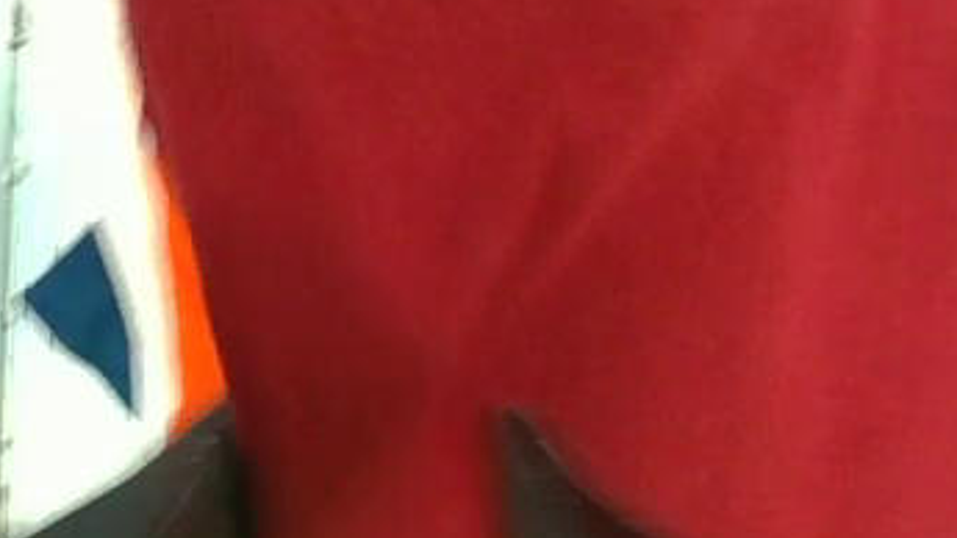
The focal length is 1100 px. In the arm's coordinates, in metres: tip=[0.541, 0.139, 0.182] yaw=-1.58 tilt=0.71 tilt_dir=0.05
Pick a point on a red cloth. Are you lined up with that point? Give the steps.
Red cloth: pixel (730, 51)
Where the gripper would land, going straight down: (379, 402)
Gap right in the picture ≈ 0.056 m
Gap up in the picture ≈ 0.053 m
Picture right, in the arm's axes = (cos(yaw), sin(yaw)) = (cos(-1.58), sin(-1.58)) = (-0.009, -1.000)
Picture up, in the arm's axes = (-sin(yaw), cos(yaw)) = (1.000, -0.009)
Move = gap right · picture right + gap up · picture up = 0.056 · (-0.009, -1.000) + 0.053 · (1.000, -0.009) = (0.052, -0.056) m
Target = tip + move = (0.541, 0.139) + (0.052, -0.056) = (0.593, 0.083) m
Length of the move = √(0.052² + (-0.056)²) = 0.076 m
Lined up (within 0.02 m)? 0.076 ≥ 0.02, so no
